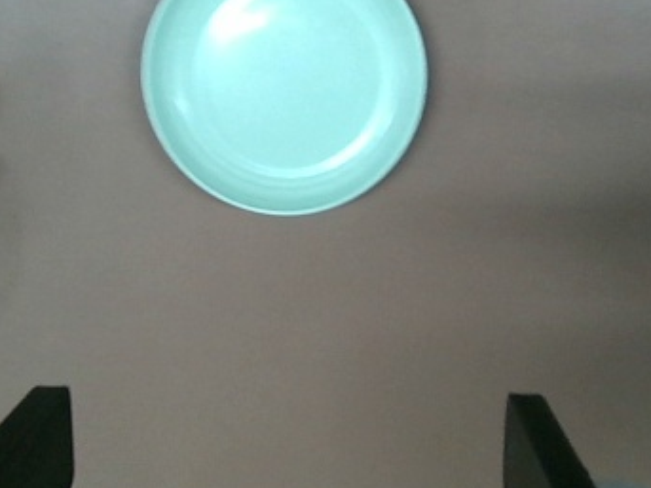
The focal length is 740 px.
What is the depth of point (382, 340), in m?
0.577
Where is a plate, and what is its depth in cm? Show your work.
Location: (285, 57)
Opposite edges: (143, 73), (426, 73)
Apparent size = 426 - 143 = 283 px
True size ~ 19.9 cm
Depth = focal length * true size / apparent size = 740 * 19.9 / 283 = 52.0 cm
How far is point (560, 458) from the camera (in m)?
0.122
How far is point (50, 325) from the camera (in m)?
0.583
